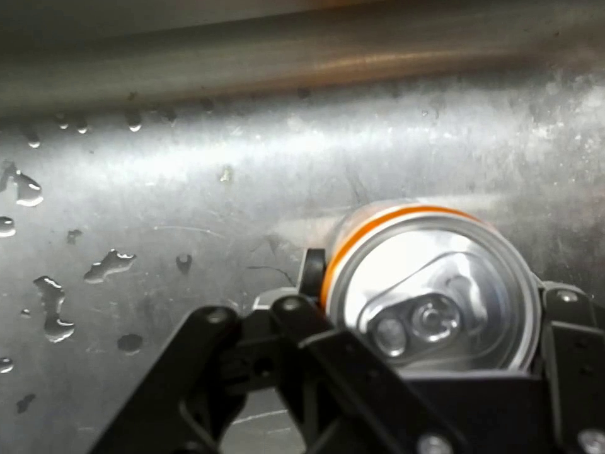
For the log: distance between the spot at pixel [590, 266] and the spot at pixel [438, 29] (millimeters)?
129

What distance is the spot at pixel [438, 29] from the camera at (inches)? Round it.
8

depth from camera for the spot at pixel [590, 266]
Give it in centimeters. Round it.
21

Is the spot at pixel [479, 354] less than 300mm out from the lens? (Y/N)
Y.

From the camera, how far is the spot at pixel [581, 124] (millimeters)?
208

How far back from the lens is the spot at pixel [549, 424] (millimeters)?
79

